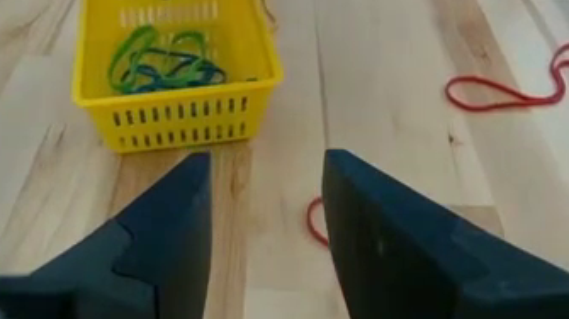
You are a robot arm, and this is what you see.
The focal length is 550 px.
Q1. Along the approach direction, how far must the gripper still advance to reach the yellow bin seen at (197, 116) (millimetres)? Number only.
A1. 187

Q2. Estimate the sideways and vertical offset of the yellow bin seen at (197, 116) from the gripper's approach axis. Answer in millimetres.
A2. left: 25 and down: 69

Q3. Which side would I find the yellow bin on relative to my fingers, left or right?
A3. left

